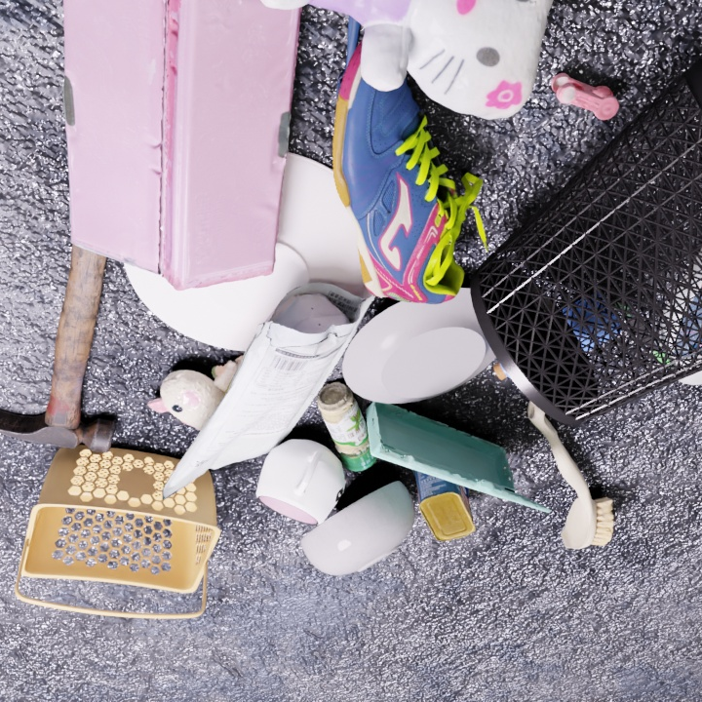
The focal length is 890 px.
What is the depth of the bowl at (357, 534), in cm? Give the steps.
Opposite edges: (311, 563), (413, 504)
True size parallel to the image plane ≈ 13.4 cm
Apparent size = √((413 − 311)² + (563 − 504)²) = 118 px
Depth = focal length × true size / apparent size = 890 × 13.4 / 118 = 101.1 cm
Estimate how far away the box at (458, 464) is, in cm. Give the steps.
Opposite edges: (370, 448), (550, 510)
True size parallel to the image plane ≈ 20.2 cm
Apparent size = √((550 − 370)² + (510 − 448)²) = 190 px
Depth = focal length × true size / apparent size = 890 × 20.2 / 190 = 94.6 cm
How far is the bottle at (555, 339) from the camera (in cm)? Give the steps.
Opposite edges: (491, 322), (624, 322)
True size parallel to the image plane ≈ 13.3 cm
Apparent size = 624 − 491 = 133 px
Depth = focal length × true size / apparent size = 890 × 13.3 / 133 = 89.0 cm
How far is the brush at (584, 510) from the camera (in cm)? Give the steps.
Opposite edges: (535, 404), (575, 549)
True size parallel to the image plane ≈ 17.8 cm
Apparent size = √((575 − 535)² + (549 − 404)²) = 150 px
Depth = focal length × true size / apparent size = 890 × 17.8 / 150 = 105.6 cm
